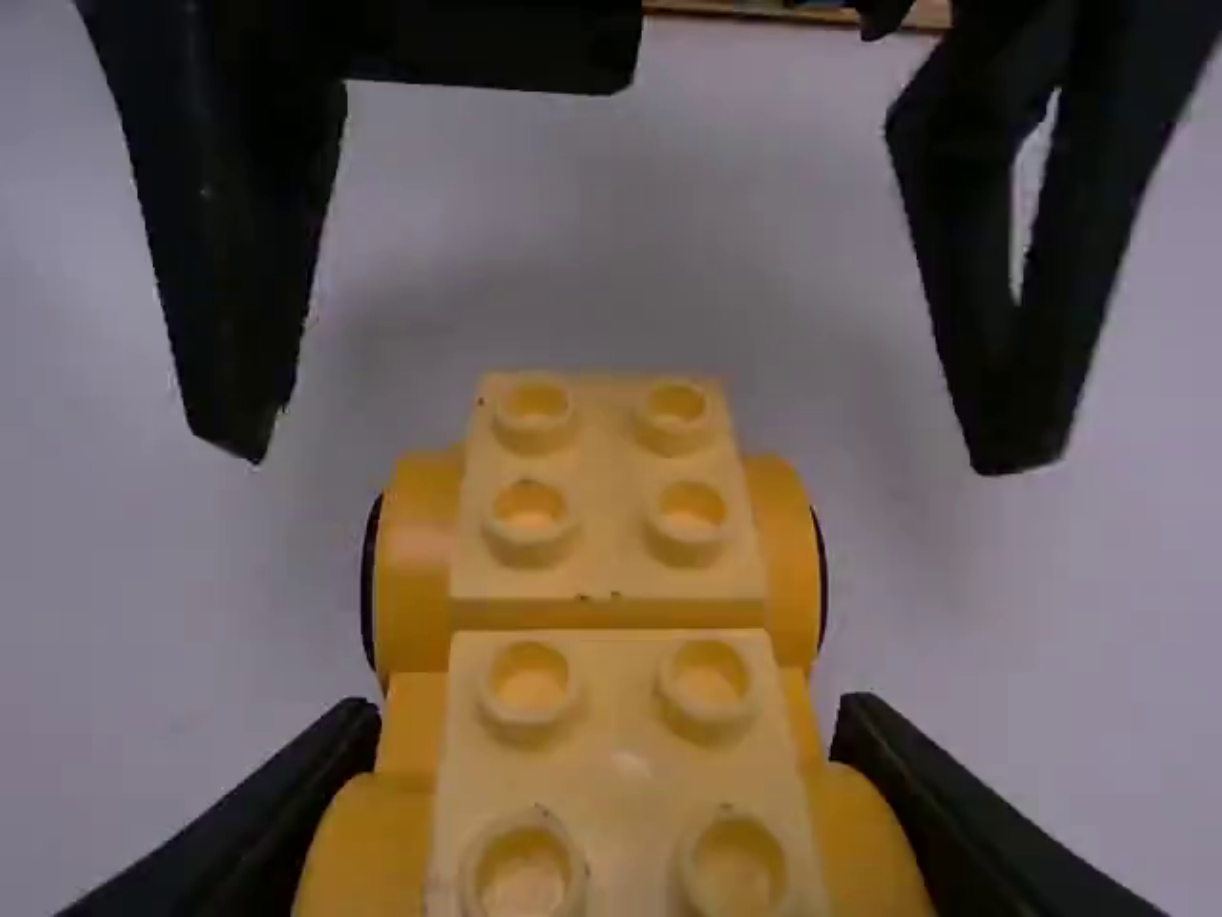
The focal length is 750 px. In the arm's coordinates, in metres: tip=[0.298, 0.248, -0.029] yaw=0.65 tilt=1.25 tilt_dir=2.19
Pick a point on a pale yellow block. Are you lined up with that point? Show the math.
Pale yellow block: at (579, 782)
Spot straight below the gripper: (618, 742)
Error right in the image ≈ -0.006 m
Error up in the image ≈ -0.014 m
Image right, in the arm's axes = (cos(yaw), sin(yaw)) = (cos(0.65), sin(0.65)) = (0.796, 0.605)
Image up, in the arm's axes = (-sin(yaw), cos(yaw)) = (-0.605, 0.796)
Move = error right * image right + error up * image up = -0.006 * (0.796, 0.605) + (-0.014) * (-0.605, 0.796) = (0.004, -0.015) m
Goal = tip + move = (0.298, 0.248) + (0.004, -0.015) = (0.302, 0.233) m
Distance to move = sqrt(0.004^2 + (-0.015)^2) = 0.016 m
Lined up (within 0.02 m)? 0.016 < 0.02, so yes
